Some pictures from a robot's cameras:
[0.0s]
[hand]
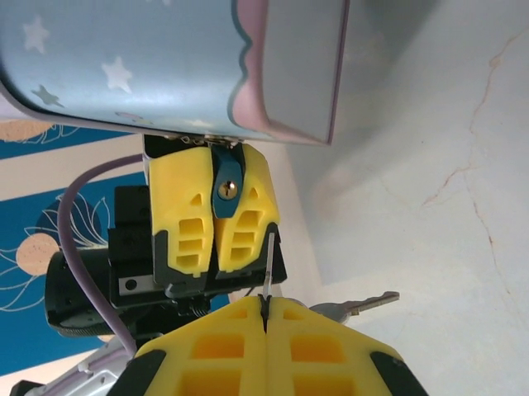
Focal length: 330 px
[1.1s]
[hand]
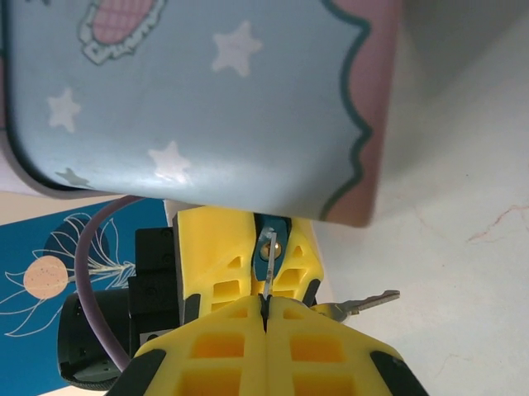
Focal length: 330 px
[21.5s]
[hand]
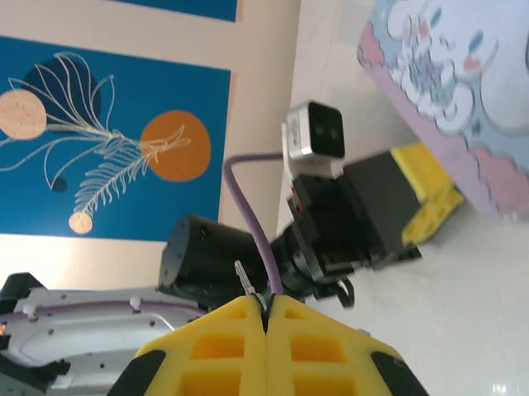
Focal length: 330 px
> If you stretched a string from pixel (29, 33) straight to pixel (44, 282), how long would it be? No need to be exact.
0.53 metres
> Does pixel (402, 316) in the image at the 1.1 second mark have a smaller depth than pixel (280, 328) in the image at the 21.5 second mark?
no
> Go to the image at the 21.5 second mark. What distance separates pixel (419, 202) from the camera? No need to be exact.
0.17 metres
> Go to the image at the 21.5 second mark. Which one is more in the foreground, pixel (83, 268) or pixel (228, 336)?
pixel (228, 336)
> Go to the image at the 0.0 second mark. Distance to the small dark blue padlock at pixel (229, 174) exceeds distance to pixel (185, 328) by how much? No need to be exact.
0.05 metres
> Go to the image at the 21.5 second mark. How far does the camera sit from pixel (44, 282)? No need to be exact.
0.73 metres
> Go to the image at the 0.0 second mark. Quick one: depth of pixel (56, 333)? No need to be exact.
0.78 metres
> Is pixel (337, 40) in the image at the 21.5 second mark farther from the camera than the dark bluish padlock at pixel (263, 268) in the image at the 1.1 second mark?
yes
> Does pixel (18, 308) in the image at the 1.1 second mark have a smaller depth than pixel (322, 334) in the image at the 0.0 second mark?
no
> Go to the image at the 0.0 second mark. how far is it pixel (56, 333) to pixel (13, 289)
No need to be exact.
0.15 metres
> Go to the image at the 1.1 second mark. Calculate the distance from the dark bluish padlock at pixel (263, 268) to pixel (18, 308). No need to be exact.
0.91 metres
